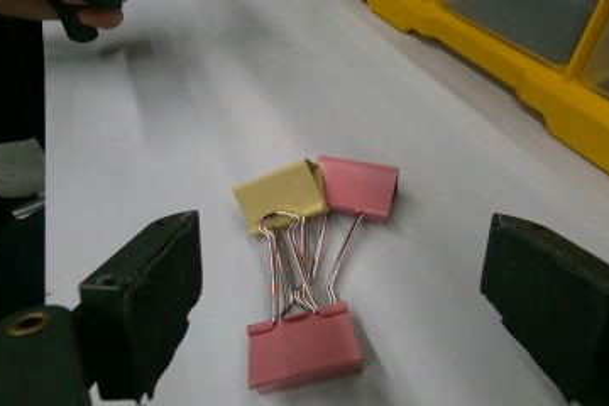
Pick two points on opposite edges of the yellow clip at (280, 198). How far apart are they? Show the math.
Real size: about 4.2 cm
Edges: (243, 213), (322, 182)
Apparent size = sqrt((322 - 243)^2 + (213 - 182)^2) = 85 px
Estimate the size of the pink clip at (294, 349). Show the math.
Real size: about 4.1 cm
Edges: (248, 360), (354, 336)
Apparent size = sqrt((354 - 248)^2 + (360 - 336)^2) = 109 px
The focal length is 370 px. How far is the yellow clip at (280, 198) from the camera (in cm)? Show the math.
Depth = focal length * real size / apparent size = 370 * 4.2 / 85 = 18.3 cm
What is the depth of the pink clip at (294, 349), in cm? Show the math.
Depth = focal length * real size / apparent size = 370 * 4.1 / 109 = 13.9 cm
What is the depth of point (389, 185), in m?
0.177
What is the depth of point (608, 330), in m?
0.063
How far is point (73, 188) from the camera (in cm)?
23.9
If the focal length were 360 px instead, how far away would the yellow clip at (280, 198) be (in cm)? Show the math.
Depth = focal length * real size / apparent size = 360 * 4.2 / 85 = 17.8 cm
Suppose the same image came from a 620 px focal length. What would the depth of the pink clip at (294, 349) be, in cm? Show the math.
Depth = focal length * real size / apparent size = 620 * 4.1 / 109 = 23.3 cm
